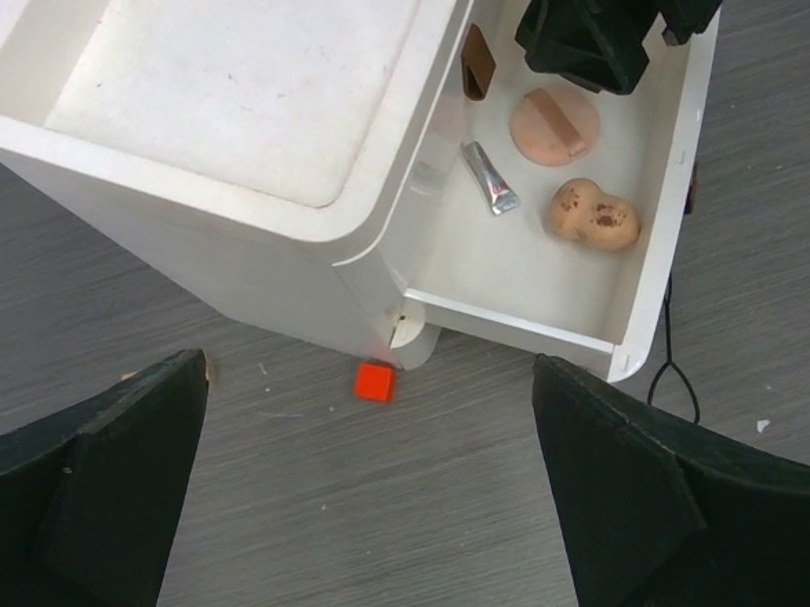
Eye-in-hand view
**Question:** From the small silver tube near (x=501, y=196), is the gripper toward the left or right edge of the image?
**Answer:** Left.

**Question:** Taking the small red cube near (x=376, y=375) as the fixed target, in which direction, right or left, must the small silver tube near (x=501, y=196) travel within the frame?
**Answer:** Left.

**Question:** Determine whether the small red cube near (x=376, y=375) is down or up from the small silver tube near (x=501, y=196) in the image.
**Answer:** Down.

